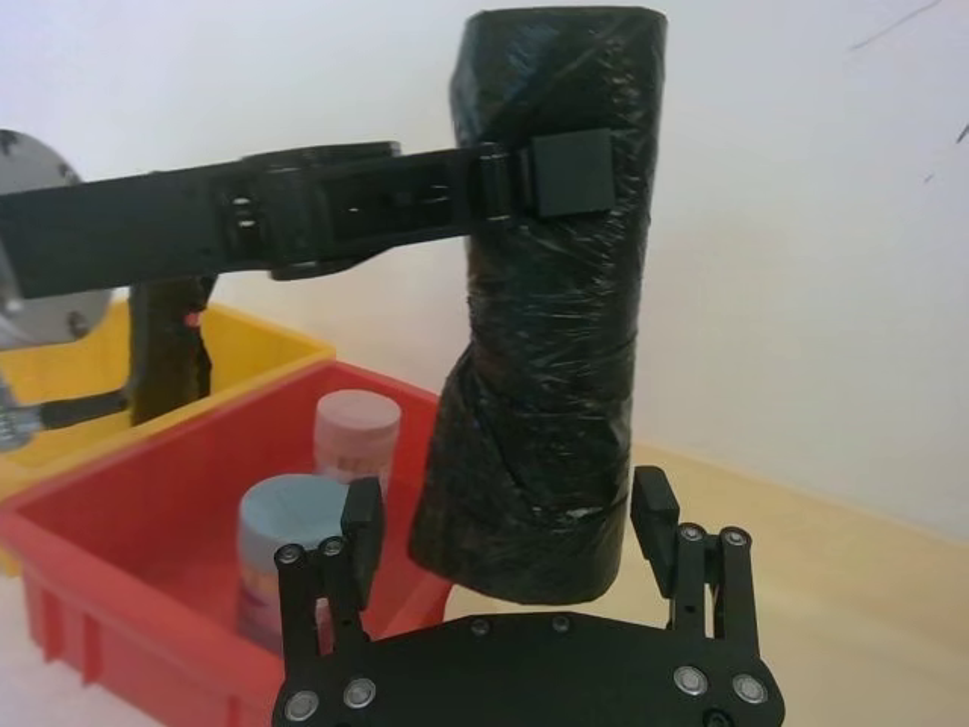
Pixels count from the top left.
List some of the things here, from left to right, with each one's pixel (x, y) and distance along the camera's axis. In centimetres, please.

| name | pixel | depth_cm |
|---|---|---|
| red plastic bin | [129, 559] | 30.8 |
| yellow plastic bin | [247, 352] | 48.3 |
| jar with blue lid | [305, 511] | 25.6 |
| jar with pink lid | [356, 432] | 33.4 |

